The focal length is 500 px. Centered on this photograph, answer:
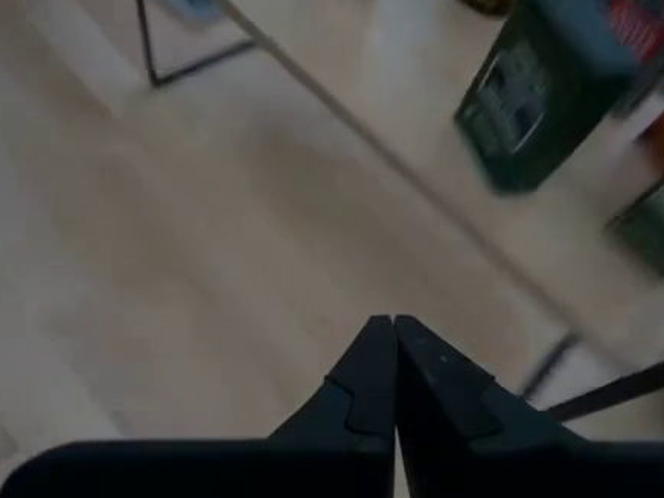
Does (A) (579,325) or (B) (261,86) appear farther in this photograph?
(B) (261,86)

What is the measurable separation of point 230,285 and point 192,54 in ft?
0.79

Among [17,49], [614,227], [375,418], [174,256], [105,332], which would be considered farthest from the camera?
[17,49]

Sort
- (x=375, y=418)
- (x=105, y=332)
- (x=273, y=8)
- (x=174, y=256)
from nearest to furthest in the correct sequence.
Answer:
(x=375, y=418)
(x=273, y=8)
(x=105, y=332)
(x=174, y=256)

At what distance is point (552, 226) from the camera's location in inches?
9.77

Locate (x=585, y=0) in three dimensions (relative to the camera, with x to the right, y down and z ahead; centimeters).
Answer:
(11.0, -10.7, 20.8)

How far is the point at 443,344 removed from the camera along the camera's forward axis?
0.09 meters

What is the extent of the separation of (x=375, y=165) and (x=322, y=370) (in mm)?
194

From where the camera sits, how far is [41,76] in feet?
1.37

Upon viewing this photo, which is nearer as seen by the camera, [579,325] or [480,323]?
[579,325]

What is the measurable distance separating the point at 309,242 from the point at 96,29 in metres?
0.29

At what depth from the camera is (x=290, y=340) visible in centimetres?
34.8

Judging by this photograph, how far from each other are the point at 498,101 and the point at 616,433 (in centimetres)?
27.2

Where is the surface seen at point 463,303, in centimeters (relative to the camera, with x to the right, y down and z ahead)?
(10.5, 4.4, 38.9)

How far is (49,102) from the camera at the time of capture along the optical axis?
0.41m

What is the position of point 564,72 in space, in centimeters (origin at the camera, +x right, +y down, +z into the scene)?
(9.8, -7.4, 20.4)

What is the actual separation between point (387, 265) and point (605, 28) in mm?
231

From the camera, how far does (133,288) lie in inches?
13.56

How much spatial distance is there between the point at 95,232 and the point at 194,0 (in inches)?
10.75

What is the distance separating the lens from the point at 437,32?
1.018 ft

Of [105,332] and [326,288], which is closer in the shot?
[105,332]

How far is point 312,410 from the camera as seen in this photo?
0.06m

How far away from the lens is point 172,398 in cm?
31.5
